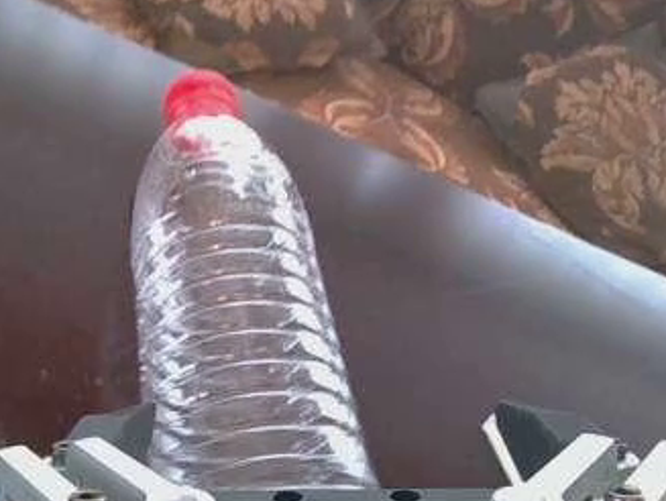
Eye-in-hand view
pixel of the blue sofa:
Not in view
